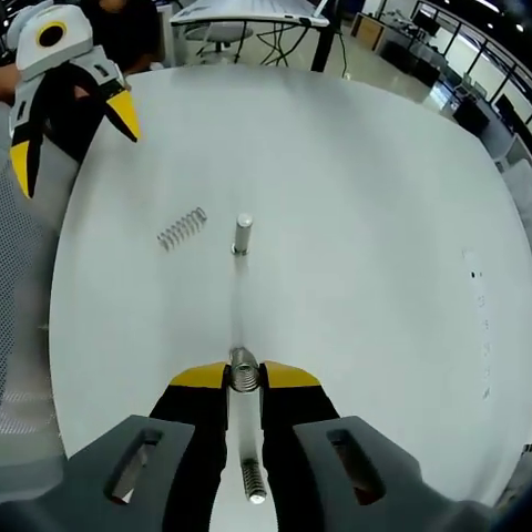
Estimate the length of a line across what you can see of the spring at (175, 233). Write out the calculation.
Actual size ≈ 5.4 cm
Edges: (160, 244), (205, 214)
Apparent size = √((205 − 160)² + (244 − 214)²) = 54 px
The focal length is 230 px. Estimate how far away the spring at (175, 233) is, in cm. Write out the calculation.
Depth = focal length × actual size / apparent size = 230 × 5.4 / 54 = 23.0 cm
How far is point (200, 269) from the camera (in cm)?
21.4
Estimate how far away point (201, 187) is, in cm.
24.5
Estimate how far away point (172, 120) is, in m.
0.288
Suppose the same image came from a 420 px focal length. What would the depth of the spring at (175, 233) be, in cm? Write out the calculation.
Depth = focal length × actual size / apparent size = 420 × 5.4 / 54 = 42.0 cm
